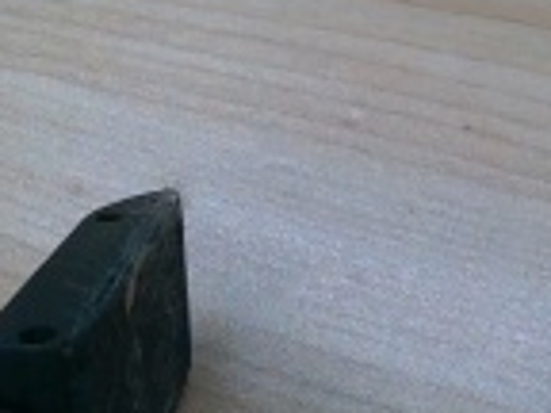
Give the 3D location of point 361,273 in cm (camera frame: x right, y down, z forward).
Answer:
(1.2, 0.9, 11.2)

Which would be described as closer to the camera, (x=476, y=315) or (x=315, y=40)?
(x=476, y=315)

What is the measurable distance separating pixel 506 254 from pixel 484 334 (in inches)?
0.49

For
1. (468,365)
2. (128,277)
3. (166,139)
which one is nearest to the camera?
(128,277)

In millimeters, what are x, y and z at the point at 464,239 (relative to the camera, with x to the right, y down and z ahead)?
(26, 5, 113)

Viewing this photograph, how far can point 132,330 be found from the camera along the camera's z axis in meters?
0.077

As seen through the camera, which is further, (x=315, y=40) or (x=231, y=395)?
(x=315, y=40)

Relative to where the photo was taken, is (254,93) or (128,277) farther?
(254,93)

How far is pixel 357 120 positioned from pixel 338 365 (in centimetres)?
3.8

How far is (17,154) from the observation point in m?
0.126

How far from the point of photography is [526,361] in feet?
0.340

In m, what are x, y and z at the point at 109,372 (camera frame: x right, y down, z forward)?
(-0.014, 0.014, 0.072)

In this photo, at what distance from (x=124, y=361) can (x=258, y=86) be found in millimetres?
64

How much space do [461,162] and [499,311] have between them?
2.4 centimetres

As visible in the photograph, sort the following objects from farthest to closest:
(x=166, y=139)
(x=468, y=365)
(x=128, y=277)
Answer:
1. (x=166, y=139)
2. (x=468, y=365)
3. (x=128, y=277)

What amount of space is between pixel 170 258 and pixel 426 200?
43 mm

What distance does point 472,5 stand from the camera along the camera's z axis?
0.134 metres

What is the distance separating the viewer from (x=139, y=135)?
12.6 centimetres

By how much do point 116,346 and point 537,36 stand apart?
0.089 meters

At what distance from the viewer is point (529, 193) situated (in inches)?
4.56

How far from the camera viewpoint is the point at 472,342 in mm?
106

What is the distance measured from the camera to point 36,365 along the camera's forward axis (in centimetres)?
6.5

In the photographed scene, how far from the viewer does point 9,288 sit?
115mm
